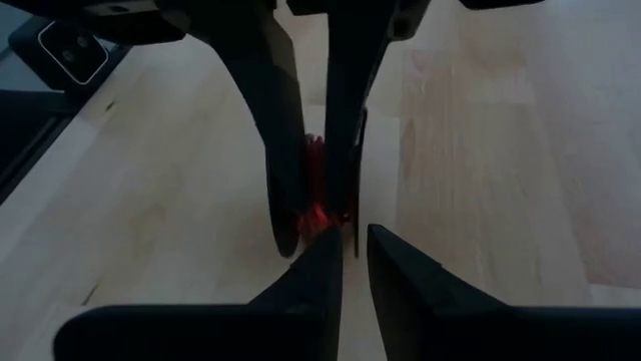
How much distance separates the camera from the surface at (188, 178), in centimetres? 20.1 cm
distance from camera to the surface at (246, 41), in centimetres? 9.3 cm
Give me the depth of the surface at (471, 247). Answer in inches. 6.2 in
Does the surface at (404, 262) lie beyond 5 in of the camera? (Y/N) N
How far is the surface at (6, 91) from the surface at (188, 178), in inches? 8.3 in
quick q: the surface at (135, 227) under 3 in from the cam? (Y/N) N
